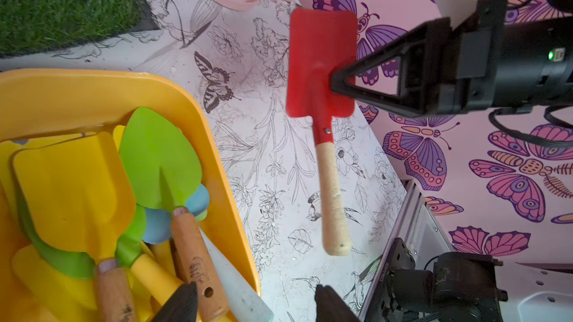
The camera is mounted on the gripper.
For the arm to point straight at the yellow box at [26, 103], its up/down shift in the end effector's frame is 2.3in up.
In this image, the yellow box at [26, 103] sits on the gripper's left.
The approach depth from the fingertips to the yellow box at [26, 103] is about 4.1in.
